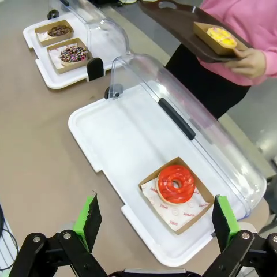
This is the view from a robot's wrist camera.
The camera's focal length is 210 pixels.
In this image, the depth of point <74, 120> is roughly 0.527 m.
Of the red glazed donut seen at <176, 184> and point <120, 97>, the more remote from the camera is point <120, 97>.
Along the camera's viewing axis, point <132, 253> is 0.406 m out.
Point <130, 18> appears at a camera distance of 2.505 m.
